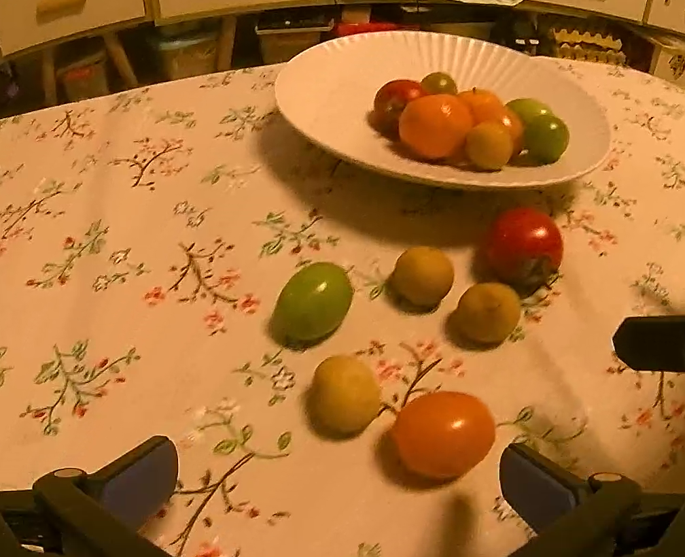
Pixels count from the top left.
Query: Tell me the distance from the camera to the floral tablecloth at 49,271. No need to be exact.
Result: 237 millimeters
Query: Check whether the distance from the camera to the green tomato at 312,302 exceeds 400 millimeters.
Result: no
Query: Depth estimate for the glossy red tomato at 524,247, please. No need to be exact.
Result: 218 millimeters
Query: Report the depth value at the white ribbed plate at 327,88. No need to be exact.
Result: 324 millimeters
Query: Work out how far the shiny orange tomato at 444,432 is from the camera's viewpoint. No need to be exact.
Result: 158 millimeters
